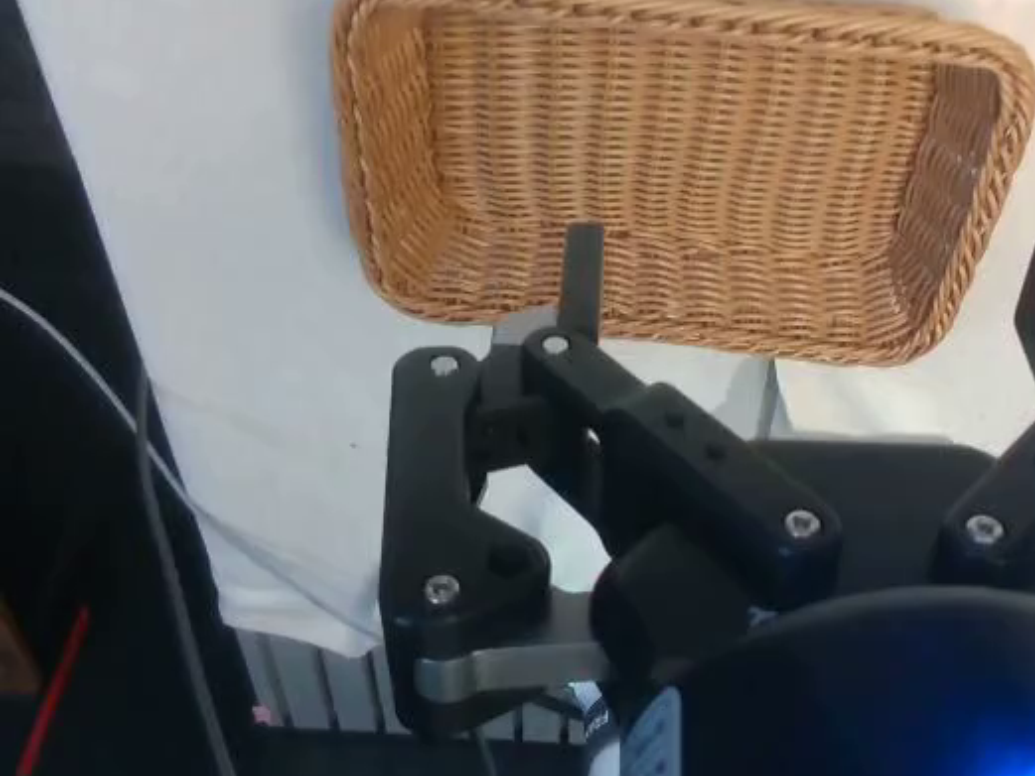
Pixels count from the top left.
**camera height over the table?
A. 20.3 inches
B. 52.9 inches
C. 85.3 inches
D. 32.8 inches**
A

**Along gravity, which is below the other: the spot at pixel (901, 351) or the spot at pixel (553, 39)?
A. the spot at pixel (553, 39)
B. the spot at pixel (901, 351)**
A

